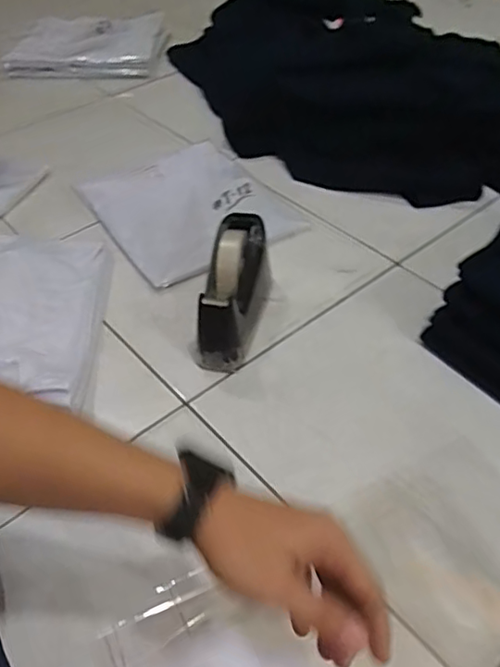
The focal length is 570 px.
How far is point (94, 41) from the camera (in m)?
1.355
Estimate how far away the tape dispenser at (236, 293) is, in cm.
74.4
